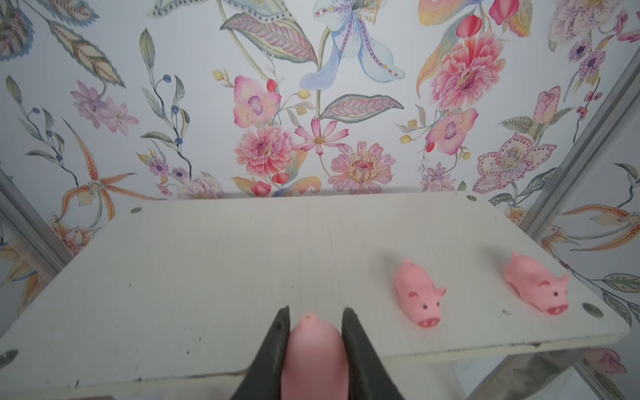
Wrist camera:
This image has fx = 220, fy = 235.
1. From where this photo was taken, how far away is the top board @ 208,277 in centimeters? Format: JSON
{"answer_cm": 21.1}
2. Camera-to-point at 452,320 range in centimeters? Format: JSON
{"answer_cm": 18.5}
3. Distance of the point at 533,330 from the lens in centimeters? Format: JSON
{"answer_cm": 17.8}
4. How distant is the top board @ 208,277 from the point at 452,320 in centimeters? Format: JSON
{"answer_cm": 21.7}
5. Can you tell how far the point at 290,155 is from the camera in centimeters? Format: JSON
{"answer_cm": 47.1}
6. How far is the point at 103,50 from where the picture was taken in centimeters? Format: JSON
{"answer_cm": 34.6}
